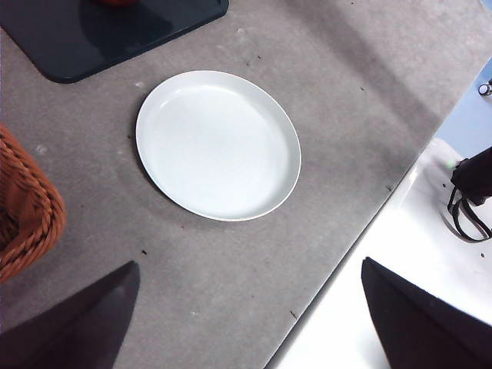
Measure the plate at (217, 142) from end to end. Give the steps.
True size ≈ 18.8 cm
Endpoints: (141, 107), (295, 184)
Size in pixels = √((295 - 141)² + (184 - 107)²) = 172 px
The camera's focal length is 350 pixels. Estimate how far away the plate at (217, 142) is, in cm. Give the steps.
Depth = focal length · true size / size in pixels = 350 · 18.8 / 172 = 38.3 cm
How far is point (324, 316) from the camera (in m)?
0.364
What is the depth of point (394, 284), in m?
0.099
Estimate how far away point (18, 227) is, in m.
0.285
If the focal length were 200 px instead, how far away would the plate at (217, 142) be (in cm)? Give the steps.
Depth = focal length · true size / size in pixels = 200 · 18.8 / 172 = 21.9 cm
